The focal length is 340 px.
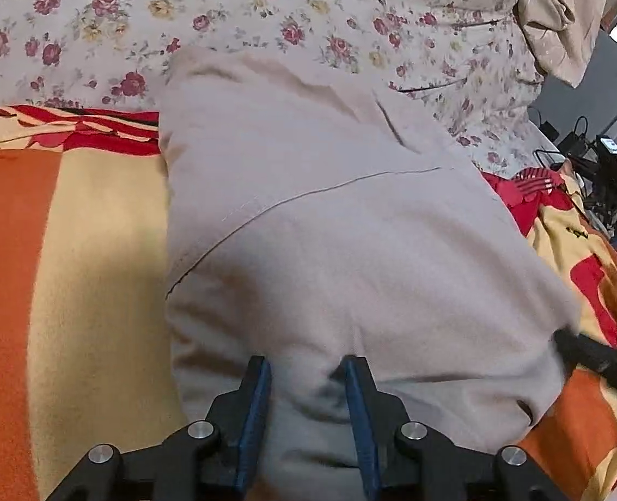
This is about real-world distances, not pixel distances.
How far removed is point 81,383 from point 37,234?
0.093 meters

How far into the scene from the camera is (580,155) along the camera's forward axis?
539 millimetres

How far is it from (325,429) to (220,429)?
42mm

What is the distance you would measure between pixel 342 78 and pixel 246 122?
0.295 ft

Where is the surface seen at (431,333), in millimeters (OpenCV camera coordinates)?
(52, 34, 132)

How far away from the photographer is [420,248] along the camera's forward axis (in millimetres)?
152

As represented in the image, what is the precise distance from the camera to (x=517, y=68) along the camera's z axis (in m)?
0.508

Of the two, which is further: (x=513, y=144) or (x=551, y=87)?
(x=551, y=87)

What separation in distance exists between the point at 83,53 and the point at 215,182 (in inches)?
8.97

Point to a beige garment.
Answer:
(338, 243)

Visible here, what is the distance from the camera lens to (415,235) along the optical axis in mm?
155

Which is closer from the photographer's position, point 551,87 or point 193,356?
point 193,356

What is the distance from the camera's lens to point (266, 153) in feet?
0.532

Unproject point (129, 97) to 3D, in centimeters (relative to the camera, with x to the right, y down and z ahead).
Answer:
(-16.6, -14.8, 25.9)

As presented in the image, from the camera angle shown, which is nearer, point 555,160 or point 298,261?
point 298,261

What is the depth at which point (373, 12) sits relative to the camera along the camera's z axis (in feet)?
1.171

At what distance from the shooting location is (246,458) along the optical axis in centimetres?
6.8

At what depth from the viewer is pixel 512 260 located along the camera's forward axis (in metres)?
0.157
